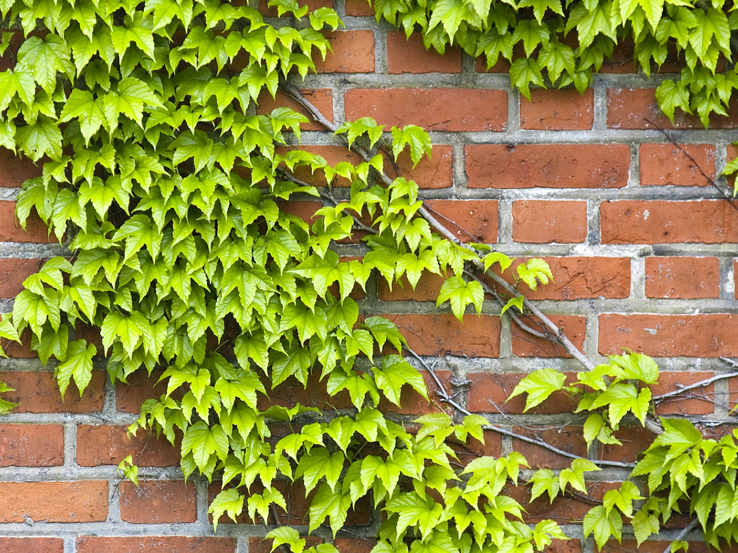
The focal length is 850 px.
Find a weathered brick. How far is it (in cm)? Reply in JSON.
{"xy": [547, 166], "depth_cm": 115.7}
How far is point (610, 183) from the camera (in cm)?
115.6
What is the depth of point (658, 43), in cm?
112.9
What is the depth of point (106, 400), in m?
1.162
